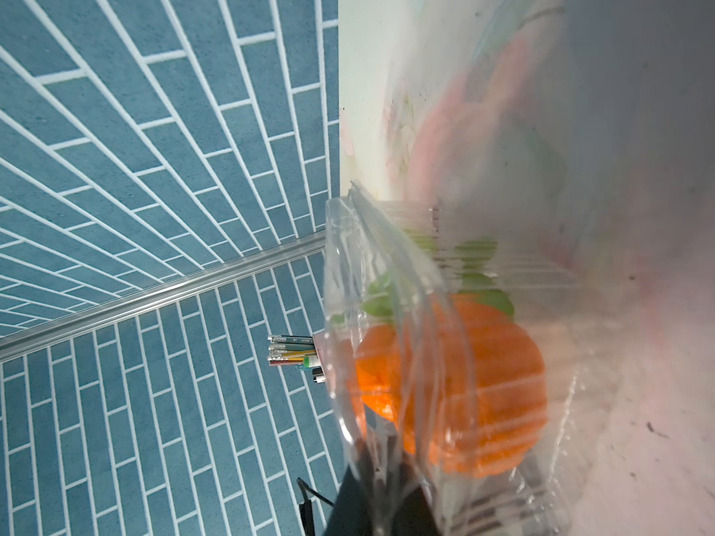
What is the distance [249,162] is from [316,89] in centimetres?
13.7

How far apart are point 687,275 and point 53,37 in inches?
15.50

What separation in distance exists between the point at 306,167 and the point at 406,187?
11.51 inches

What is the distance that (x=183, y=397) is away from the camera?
0.614m

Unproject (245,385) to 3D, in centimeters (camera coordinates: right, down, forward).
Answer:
(-22.8, 22.6, 62.3)

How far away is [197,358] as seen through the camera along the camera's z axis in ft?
2.086

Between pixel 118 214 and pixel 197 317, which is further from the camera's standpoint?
pixel 197 317

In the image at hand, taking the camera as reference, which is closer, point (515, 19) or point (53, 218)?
point (515, 19)

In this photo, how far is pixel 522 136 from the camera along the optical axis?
0.113m

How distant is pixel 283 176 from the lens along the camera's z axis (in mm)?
485

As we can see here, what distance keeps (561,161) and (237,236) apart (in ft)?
1.891

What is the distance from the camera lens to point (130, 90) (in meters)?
0.298

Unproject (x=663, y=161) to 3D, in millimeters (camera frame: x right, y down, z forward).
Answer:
(77, -25, 72)

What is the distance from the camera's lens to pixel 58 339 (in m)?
0.630

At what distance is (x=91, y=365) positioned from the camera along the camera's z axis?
0.626m

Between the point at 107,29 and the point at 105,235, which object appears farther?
the point at 105,235

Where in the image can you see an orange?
(488, 380)

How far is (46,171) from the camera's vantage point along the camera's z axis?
340 millimetres
